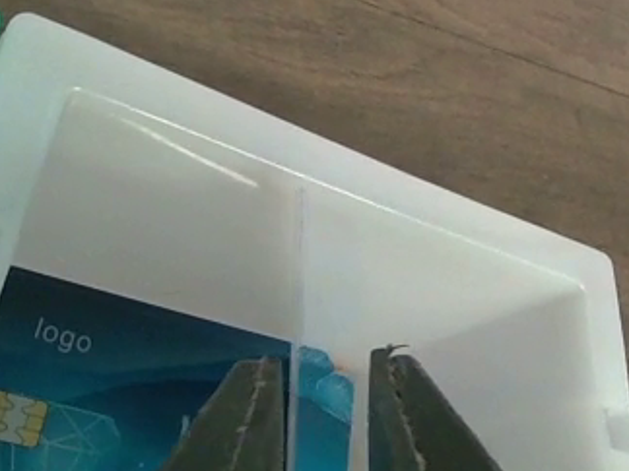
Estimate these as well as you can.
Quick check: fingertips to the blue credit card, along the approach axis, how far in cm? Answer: 4.4 centimeters
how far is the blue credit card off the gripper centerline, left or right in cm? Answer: Left 4.7 centimeters
